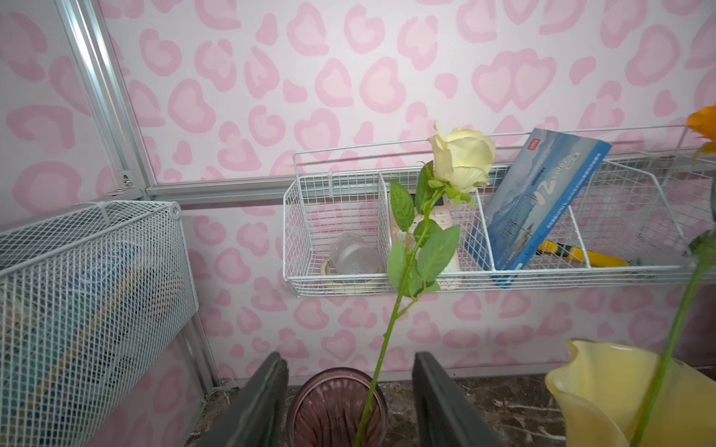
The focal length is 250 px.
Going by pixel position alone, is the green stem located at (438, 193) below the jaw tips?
No.
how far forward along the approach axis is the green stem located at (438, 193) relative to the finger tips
Something like 0.180 m.
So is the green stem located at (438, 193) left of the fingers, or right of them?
I'm going with right.
